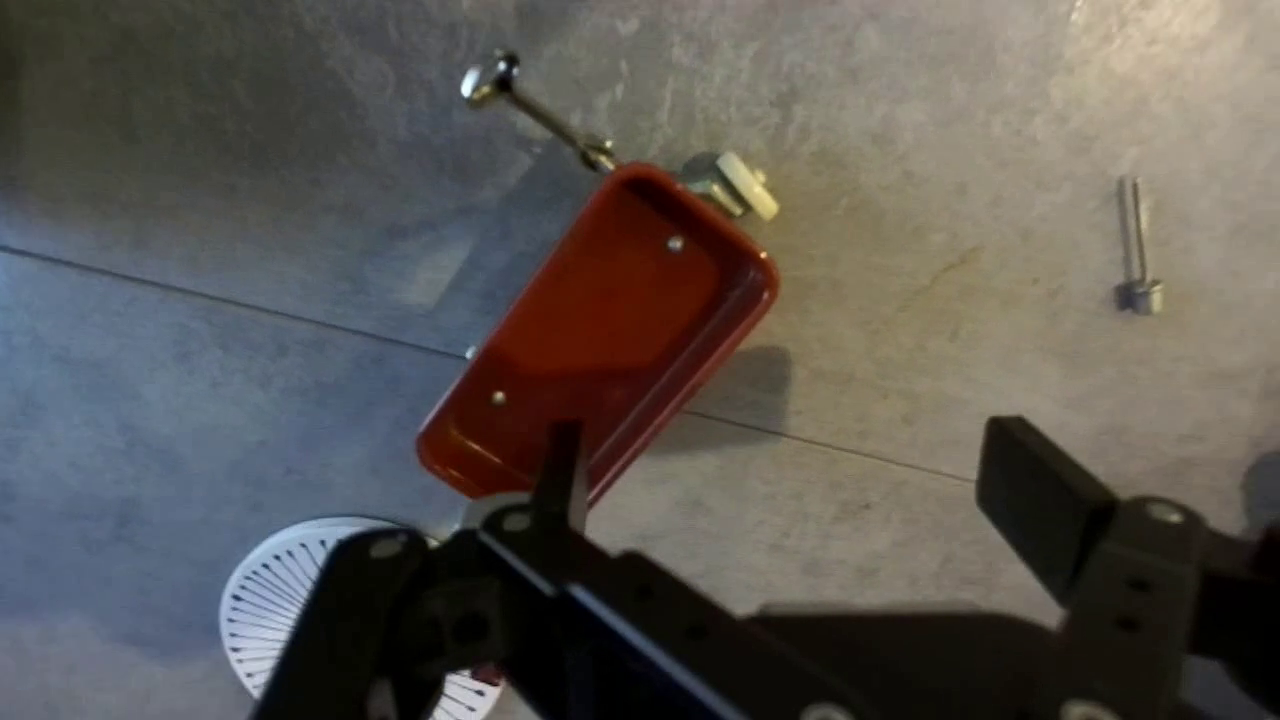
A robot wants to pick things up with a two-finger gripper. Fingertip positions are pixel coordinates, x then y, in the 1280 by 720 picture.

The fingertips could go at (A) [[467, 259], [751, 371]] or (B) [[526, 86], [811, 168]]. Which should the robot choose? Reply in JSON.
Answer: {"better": "A", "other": "slips"}

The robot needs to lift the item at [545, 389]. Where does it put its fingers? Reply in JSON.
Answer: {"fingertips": [[495, 256], [697, 404]]}

